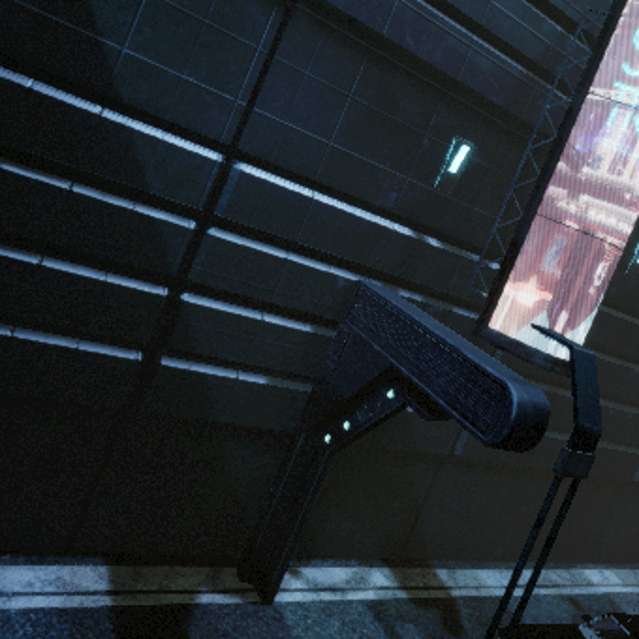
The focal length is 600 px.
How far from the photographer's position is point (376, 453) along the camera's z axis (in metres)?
11.1

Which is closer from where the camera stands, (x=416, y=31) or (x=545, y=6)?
(x=416, y=31)

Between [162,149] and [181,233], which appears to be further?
[181,233]

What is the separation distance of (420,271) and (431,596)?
236 inches

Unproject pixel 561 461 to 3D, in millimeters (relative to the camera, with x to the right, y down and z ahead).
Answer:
(2105, 1181, 5383)

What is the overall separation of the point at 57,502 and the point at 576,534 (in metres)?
11.4

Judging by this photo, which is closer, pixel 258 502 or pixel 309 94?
pixel 309 94

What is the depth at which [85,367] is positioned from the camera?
8.07 meters

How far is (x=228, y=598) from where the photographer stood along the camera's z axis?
9.76 metres

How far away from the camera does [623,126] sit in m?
10.5

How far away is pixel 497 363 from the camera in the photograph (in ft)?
23.4

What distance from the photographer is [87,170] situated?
7.09 meters

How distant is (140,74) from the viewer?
7064mm

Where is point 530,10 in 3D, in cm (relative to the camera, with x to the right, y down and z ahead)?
(338, -492, 866)

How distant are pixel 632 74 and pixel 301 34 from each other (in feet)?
21.7

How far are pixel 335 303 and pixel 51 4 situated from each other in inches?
213

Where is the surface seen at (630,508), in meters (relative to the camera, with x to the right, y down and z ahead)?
(7.71, 4.51, 15.43)

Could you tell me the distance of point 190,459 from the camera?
9516 millimetres

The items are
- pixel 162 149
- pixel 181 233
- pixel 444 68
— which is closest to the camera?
pixel 162 149

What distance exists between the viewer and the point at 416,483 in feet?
38.7

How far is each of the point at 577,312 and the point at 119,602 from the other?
901 cm

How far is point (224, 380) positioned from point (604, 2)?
345 inches

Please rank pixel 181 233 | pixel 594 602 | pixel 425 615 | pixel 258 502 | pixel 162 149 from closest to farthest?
pixel 162 149, pixel 181 233, pixel 258 502, pixel 425 615, pixel 594 602
